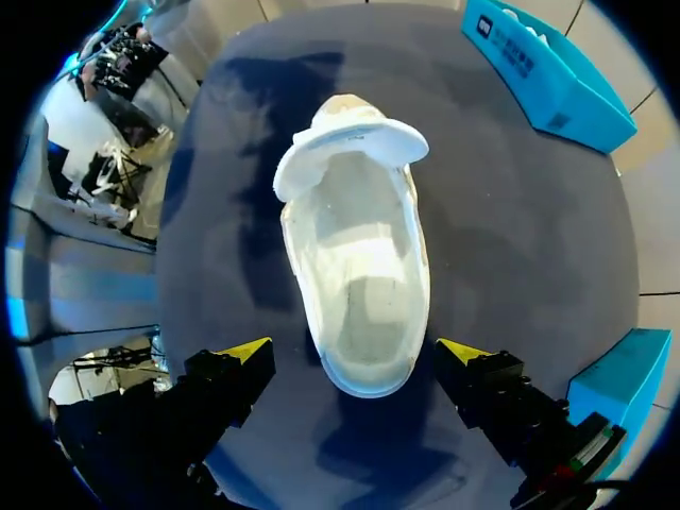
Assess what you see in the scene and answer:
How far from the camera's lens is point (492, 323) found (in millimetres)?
212

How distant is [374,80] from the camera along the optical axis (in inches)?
10.27

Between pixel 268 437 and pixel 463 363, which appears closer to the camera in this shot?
pixel 463 363

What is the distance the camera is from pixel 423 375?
0.701 ft

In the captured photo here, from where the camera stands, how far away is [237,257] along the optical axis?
24.6cm

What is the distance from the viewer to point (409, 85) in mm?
255

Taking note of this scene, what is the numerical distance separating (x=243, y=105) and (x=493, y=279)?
0.453 metres

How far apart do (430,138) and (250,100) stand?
0.303 m

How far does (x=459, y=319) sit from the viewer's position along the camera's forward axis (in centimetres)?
21.7

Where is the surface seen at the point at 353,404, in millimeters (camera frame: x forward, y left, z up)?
(217, 2, -162)

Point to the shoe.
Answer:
(361, 255)

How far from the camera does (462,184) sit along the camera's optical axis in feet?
0.761

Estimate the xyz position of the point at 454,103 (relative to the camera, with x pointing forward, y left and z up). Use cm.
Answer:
(24.6, -14.7, 23.3)

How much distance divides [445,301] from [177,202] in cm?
40.7

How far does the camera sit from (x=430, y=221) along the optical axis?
23.1 cm

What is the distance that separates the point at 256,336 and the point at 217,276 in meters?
0.092

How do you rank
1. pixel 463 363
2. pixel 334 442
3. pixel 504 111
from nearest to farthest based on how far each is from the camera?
pixel 463 363, pixel 334 442, pixel 504 111

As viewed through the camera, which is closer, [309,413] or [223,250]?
[309,413]
